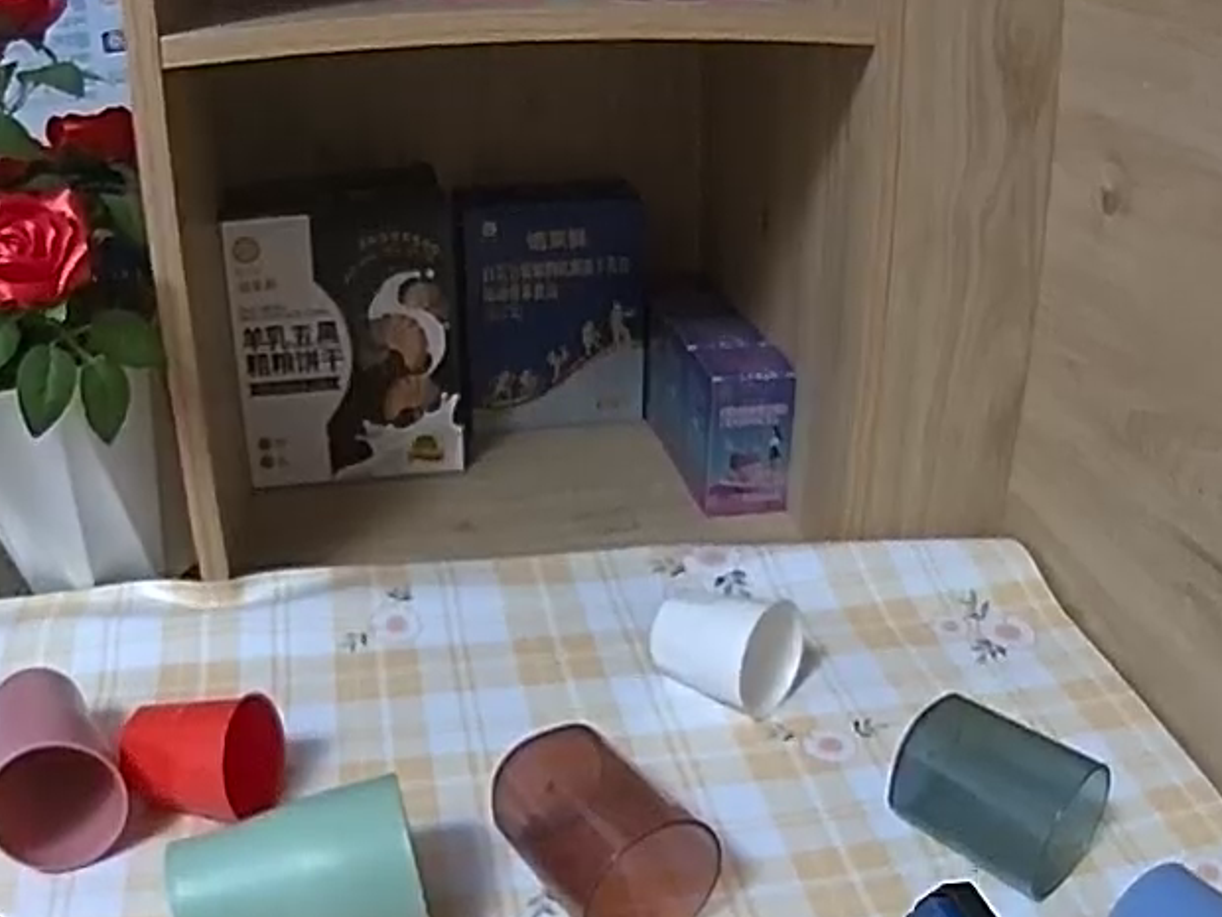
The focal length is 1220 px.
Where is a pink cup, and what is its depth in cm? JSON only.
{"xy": [52, 783], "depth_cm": 58.9}
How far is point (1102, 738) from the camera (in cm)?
61.2
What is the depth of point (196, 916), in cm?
48.7
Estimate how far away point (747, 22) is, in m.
0.62
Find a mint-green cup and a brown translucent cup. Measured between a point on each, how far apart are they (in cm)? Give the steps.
Mint-green cup: at (326, 872), depth ≈ 48.5 cm
Brown translucent cup: at (610, 845), depth ≈ 48.2 cm
Gap in the image plane ≈ 11.5 cm
Depth gap = 48.5 − 48.2 = 0.3 cm
Distance = √(gap in the image plane² + depth gap²) = √(11.5² + 0.3²) = 11.5 cm
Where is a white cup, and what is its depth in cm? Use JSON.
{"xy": [730, 649], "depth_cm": 63.1}
